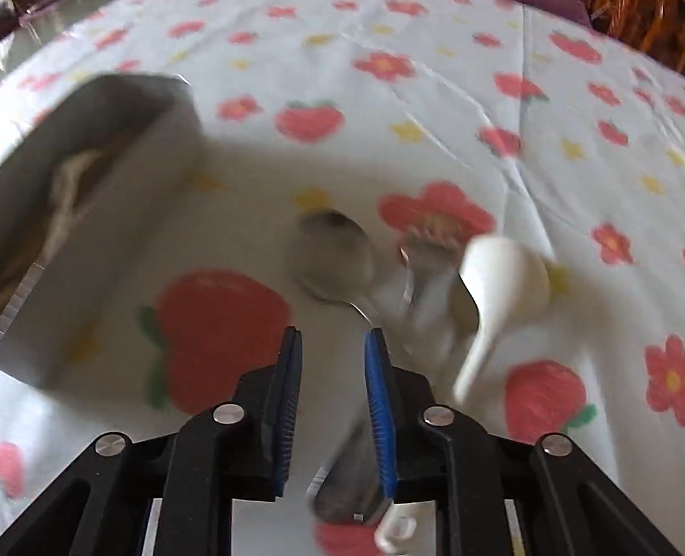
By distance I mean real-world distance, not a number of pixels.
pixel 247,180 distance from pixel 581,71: 39 cm
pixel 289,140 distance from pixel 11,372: 23 cm
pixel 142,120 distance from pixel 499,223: 27 cm
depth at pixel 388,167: 24 cm
